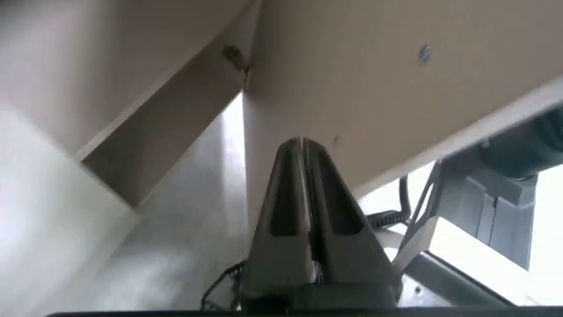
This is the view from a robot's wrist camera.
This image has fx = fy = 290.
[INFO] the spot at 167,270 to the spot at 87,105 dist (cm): 45
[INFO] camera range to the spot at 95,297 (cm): 60
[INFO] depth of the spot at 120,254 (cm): 64
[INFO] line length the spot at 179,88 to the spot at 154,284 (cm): 46
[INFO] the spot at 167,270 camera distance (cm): 66
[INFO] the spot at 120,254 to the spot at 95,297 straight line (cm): 9
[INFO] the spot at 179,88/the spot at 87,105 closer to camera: spot at 87,105
